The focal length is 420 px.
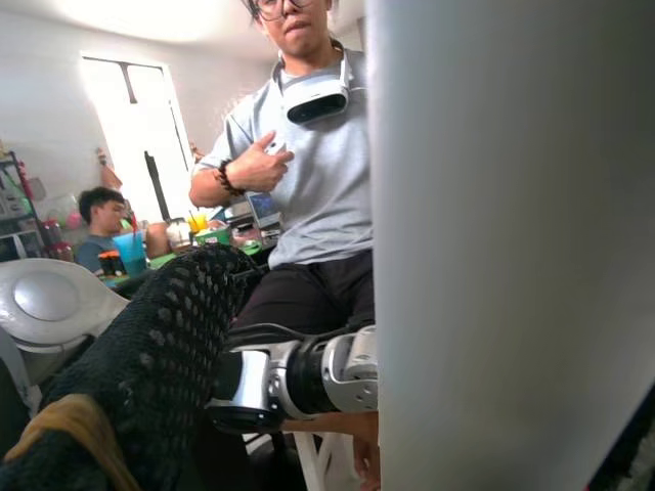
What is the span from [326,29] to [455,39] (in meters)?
0.93

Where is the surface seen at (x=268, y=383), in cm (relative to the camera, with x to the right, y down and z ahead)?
(-5.5, 12.6, 36.6)

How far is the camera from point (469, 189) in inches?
4.50

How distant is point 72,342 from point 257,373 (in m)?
0.15

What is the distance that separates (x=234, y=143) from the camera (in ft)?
3.36

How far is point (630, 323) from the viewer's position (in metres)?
0.12

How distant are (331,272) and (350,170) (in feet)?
0.81

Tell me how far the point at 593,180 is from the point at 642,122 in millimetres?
17

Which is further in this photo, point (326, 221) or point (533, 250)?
point (326, 221)

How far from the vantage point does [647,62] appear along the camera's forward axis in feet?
0.32

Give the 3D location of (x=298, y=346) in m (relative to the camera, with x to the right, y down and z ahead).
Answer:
(-0.029, 0.095, 0.374)

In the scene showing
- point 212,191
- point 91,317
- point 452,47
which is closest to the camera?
point 452,47

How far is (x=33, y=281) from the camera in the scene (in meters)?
0.28

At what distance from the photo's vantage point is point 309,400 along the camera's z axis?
1.165ft

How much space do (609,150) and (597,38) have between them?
0.03 meters

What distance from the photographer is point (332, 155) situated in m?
0.97

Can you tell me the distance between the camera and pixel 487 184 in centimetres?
11.3

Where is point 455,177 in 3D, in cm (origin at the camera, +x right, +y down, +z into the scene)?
(3.5, -1.8, 11.5)

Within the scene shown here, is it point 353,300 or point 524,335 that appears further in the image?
point 353,300

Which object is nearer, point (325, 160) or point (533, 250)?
point (533, 250)

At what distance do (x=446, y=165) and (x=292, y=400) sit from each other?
0.985 ft

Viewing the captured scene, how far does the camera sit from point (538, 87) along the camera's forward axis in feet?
0.34

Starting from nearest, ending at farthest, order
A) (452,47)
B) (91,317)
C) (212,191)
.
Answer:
(452,47)
(91,317)
(212,191)
